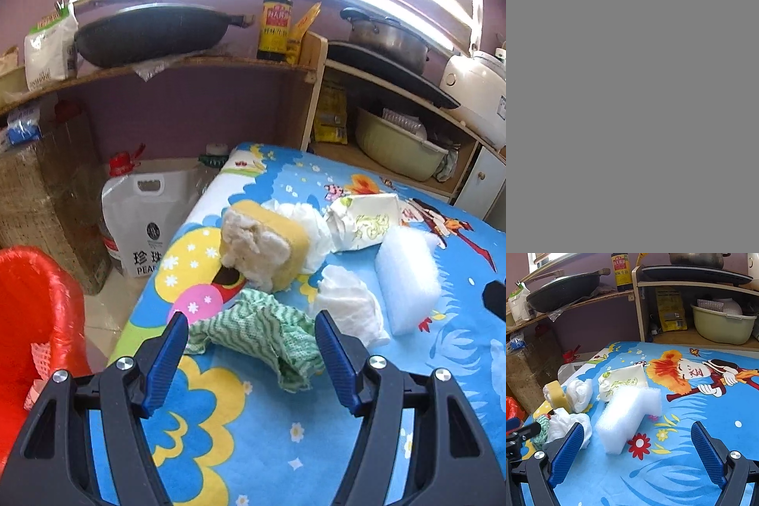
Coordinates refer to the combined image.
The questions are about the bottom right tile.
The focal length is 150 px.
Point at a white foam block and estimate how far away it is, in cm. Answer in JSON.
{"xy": [628, 416], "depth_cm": 18.1}
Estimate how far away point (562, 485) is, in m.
0.15
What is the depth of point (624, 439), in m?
0.18
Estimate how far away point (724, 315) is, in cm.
35.6
